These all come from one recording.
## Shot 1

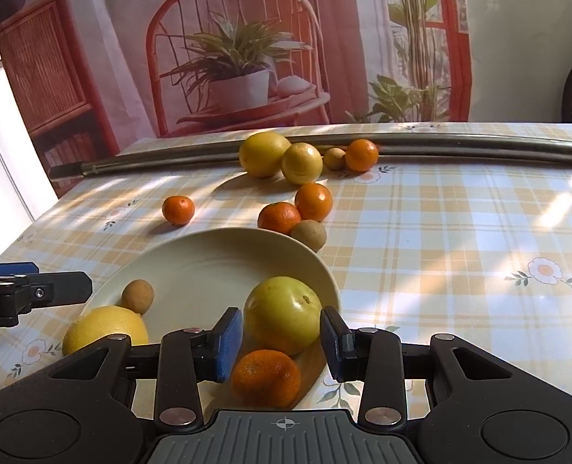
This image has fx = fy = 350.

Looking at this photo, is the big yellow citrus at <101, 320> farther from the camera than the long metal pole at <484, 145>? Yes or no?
no
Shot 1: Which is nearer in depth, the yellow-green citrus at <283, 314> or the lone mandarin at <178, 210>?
yellow-green citrus
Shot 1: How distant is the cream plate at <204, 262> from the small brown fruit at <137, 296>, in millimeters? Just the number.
63
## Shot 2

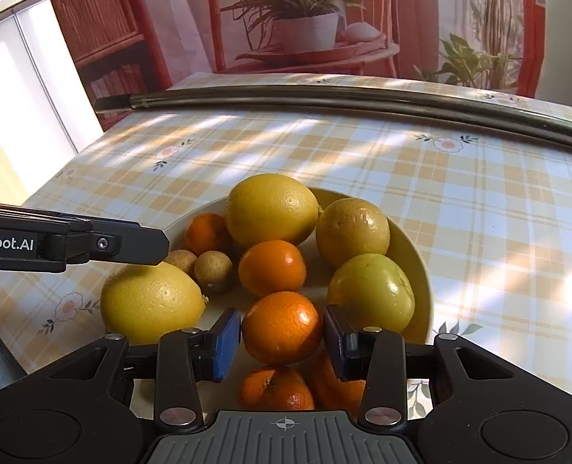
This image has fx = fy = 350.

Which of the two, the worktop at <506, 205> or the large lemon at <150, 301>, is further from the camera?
worktop
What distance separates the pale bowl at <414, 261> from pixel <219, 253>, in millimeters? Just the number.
122
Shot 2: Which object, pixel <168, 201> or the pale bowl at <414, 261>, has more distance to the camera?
pixel <168, 201>
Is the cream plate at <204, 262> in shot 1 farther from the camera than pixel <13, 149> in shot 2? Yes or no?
no
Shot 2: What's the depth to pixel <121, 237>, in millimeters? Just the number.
145
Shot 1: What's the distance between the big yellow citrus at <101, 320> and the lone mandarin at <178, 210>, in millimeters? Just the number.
172
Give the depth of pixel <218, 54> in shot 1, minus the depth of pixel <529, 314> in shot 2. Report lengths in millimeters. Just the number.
508
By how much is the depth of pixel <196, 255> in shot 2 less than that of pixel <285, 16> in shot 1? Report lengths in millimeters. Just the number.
441
